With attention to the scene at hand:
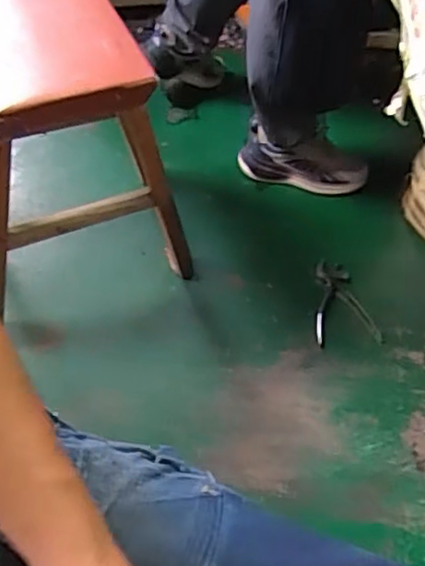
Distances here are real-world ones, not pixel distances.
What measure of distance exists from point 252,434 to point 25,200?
71.9 cm

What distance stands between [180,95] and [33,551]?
4.537ft

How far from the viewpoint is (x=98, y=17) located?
0.928 metres

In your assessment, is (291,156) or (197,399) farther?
(291,156)

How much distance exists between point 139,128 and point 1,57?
9.56 inches

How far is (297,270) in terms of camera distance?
1.258 metres

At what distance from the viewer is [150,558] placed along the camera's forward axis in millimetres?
457

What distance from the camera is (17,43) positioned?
863 mm

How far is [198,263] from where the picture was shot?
4.408 ft

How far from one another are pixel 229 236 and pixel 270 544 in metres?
0.902

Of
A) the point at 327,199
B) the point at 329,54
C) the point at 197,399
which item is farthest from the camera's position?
the point at 327,199

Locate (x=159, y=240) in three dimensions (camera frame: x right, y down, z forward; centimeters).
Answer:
(-10.0, -8.1, 120.7)

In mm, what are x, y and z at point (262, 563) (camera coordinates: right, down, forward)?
(35, 201, 483)

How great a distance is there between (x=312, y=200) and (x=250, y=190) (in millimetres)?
132

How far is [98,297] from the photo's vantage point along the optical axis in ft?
4.035

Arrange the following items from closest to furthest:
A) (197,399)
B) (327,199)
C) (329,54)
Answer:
(197,399), (329,54), (327,199)

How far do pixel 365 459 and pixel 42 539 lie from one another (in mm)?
743

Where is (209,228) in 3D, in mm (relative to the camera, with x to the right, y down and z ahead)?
(-6, -116, 1356)

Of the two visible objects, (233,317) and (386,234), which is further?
(386,234)

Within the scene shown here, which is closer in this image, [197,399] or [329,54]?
[197,399]

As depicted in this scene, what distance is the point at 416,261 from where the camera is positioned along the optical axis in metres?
1.260

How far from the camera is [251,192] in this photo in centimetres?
136.2

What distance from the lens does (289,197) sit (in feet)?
4.432
